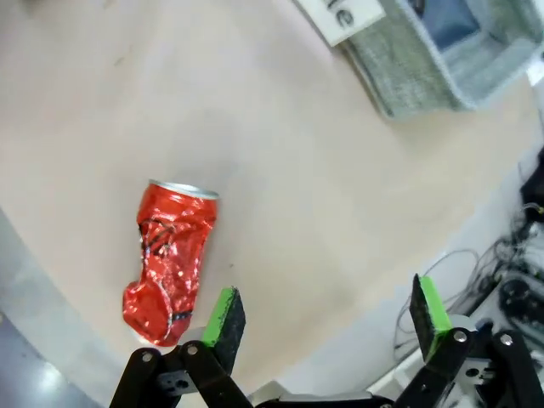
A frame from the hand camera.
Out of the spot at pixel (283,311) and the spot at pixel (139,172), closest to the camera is the spot at pixel (139,172).
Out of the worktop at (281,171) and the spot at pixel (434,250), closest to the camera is the worktop at (281,171).
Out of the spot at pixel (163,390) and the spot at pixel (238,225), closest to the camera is the spot at pixel (163,390).
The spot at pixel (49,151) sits 204 millimeters from the camera.
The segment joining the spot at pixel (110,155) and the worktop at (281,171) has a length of 140 millimeters.
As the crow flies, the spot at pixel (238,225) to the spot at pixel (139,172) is 91 millimeters.
